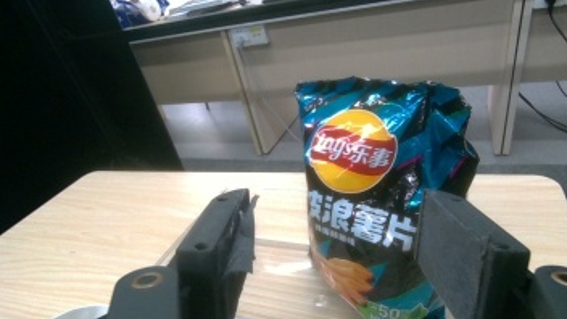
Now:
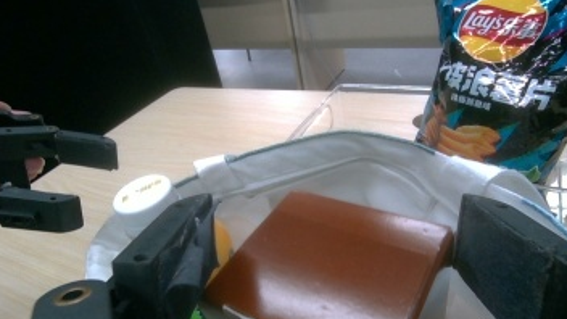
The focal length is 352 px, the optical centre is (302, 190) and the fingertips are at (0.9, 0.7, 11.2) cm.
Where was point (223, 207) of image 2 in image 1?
out of view
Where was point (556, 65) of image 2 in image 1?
[414, 200]
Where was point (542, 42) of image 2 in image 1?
[396, 172]
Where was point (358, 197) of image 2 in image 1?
out of view
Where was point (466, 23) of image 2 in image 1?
[316, 146]
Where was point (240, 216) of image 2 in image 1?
out of view
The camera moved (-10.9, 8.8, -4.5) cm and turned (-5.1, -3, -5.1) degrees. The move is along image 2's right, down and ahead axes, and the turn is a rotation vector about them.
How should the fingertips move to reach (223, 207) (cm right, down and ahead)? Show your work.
Match in image 1: out of view, so can't triangulate
Depth ≈ 27.4 cm
Right of the camera = (x − centre x) × depth / focal length = (223 − 302) × 27.4 / 352 = -6.1 cm
Down from the camera = (y − centre y) × depth / focal length = (207 − 190) × 27.4 / 352 = 1.3 cm
From the fingertips = (right, down, depth) − fingertips = (-6.1, 1.3, 27.4) − (0.9, 0.7, 11.2) = (-7.0, 0.6, 16.2) cm
Would closing now pinch that exact spot? no
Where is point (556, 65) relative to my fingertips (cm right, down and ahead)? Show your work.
Match in image 1: (414, 200)
Lens distortion: small
Corrected for the turn = (414, 200) rotated by (5.1, 3, 5.1) degrees = (435, 180)
Shift in x = 435 − 556 = -121 px
Pixels from centre = 435 − 302 = 133 px
Depth = (focal length × move right − pixels from centre × move ahead) / shift = (352 × (-10.9) − 133 × (-4.5)) / (-121) = (-3836.8 − (-598.5)) / (-121) = -3238.3 / (-121) = 26.8 cm
Right of the camera ≈ 19.5 cm
Down from the camera ≈ -9.7 cm
From the fingertips = (right, down, depth) − fingertips = (19.5, -9.7, 26.8) − (0.9, 0.7, 11.2) = (18.6, -10.4, 15.6) cm
Would closing now pinch that exact spot? no
